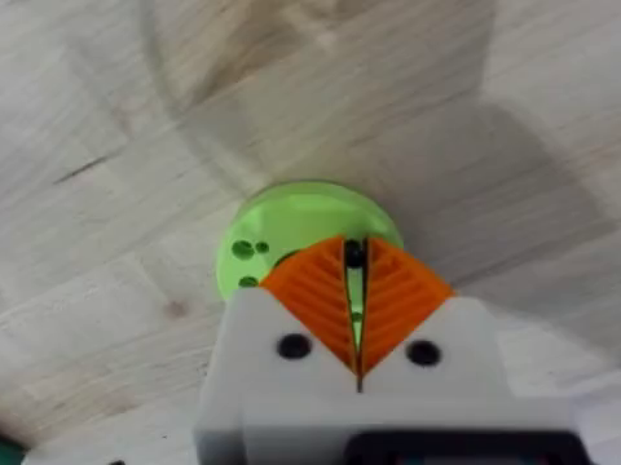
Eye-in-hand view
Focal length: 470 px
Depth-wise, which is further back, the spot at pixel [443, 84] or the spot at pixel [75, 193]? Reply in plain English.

The spot at pixel [75, 193], it's more distant.

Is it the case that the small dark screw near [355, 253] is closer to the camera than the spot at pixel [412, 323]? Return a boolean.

false

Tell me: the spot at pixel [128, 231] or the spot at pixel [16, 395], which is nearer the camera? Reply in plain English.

The spot at pixel [128, 231] is nearer the lens.

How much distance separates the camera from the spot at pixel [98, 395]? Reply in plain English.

30.0cm.

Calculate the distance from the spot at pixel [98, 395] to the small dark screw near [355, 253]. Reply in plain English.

Approximately 19.6cm.

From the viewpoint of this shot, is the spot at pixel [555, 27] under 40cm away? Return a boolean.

true

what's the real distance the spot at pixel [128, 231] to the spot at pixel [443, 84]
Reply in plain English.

~16.3cm

